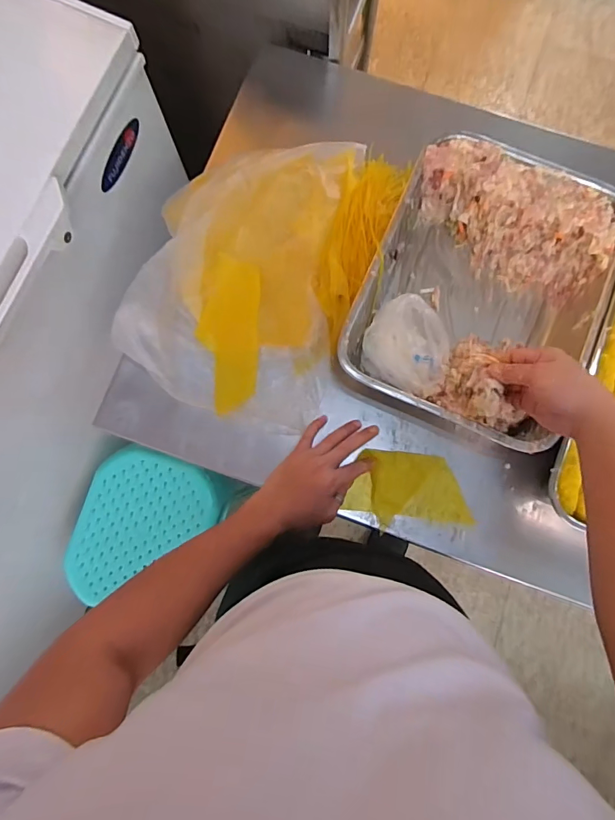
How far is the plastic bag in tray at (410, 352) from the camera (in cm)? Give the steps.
Opposite edges: (410, 293), (410, 394)
Actual size ≈ 14.3 cm
Size in pixels = 394 - 293 = 101 px
Focal length ≈ 420 px
Distance = focal length * actual size / size in pixels = 420 * 14.3 / 101 = 59.5 cm
